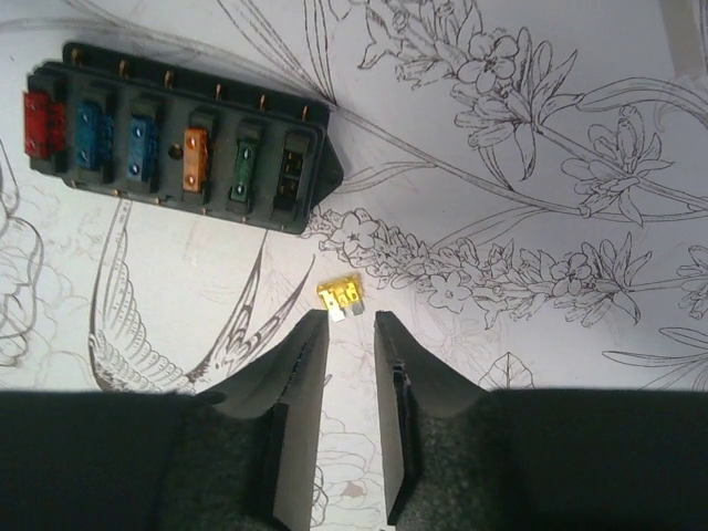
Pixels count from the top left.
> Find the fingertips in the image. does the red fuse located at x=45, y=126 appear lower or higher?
Higher.
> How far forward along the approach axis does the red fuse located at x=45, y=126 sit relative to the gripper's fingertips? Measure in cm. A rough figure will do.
4 cm.
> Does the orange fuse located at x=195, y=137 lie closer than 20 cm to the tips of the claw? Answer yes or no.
Yes.
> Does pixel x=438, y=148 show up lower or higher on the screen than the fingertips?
Higher.
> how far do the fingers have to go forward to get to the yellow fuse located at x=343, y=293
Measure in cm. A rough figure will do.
3 cm.
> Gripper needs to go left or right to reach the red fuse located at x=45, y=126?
Left.
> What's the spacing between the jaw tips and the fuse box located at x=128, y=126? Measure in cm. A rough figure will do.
9 cm.
